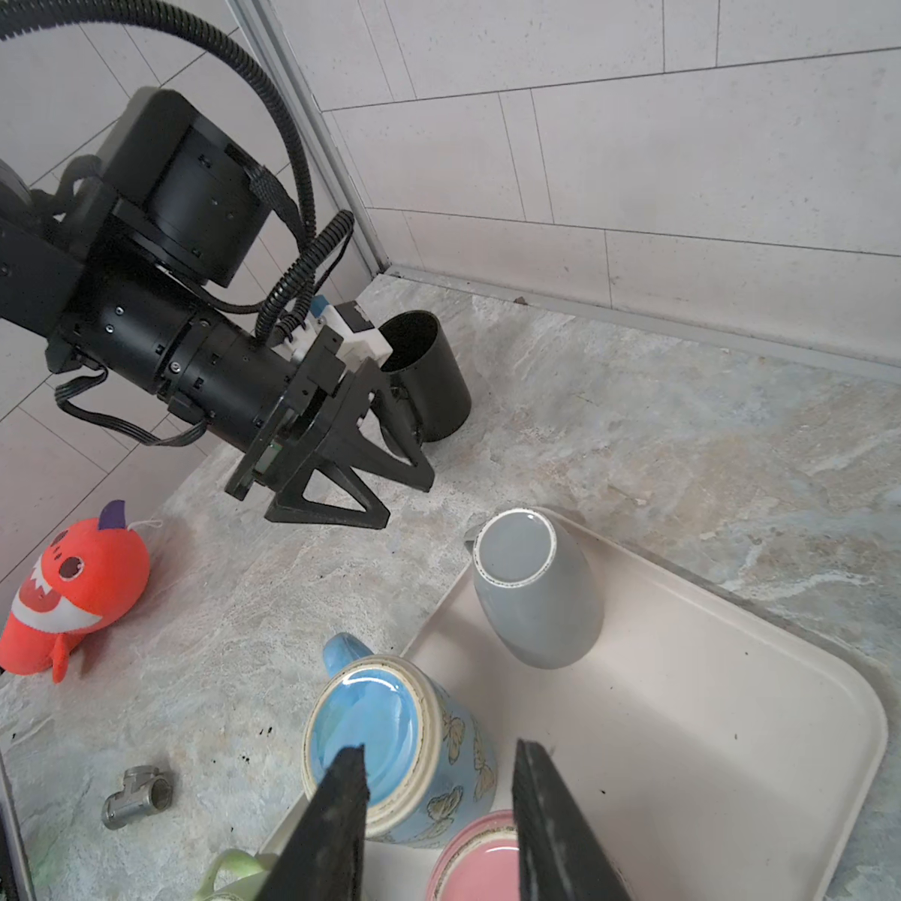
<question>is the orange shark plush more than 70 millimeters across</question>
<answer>Yes.</answer>
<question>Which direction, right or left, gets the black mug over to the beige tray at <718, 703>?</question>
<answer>right</answer>
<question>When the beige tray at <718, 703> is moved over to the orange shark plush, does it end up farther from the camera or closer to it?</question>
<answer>farther</answer>
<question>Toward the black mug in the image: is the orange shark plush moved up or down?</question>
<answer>up</answer>
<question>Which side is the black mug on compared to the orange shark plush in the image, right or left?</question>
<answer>right</answer>
